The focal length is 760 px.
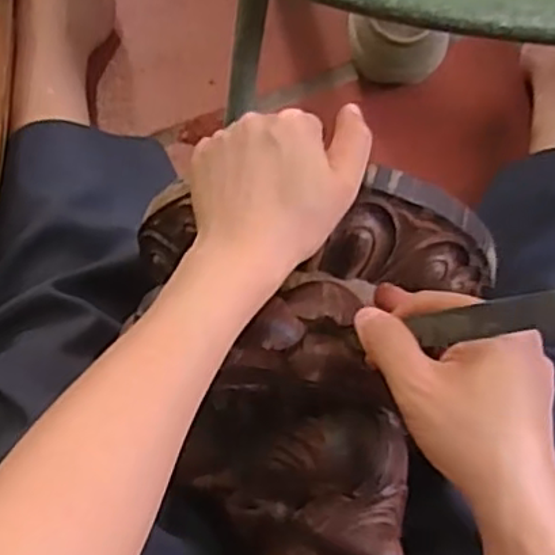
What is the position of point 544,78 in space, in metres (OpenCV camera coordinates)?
(0.224, -0.164, 0.704)

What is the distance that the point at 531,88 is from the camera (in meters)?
0.71

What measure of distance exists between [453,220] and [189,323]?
17.7cm

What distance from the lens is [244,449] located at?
464 millimetres

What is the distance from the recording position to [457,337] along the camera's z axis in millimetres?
352

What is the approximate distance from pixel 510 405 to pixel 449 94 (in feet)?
1.50

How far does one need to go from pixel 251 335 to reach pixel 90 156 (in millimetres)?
267

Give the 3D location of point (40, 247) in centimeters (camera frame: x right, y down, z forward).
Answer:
(-17.6, -2.1, 55.9)

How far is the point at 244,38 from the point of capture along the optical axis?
1.878ft

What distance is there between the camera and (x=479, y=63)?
2.395ft

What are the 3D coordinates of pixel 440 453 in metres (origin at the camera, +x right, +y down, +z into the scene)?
(0.069, 0.077, 0.328)

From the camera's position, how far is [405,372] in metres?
0.34

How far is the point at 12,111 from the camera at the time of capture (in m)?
0.64

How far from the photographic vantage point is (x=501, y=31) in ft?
1.52

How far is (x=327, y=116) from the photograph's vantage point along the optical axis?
72.1 centimetres
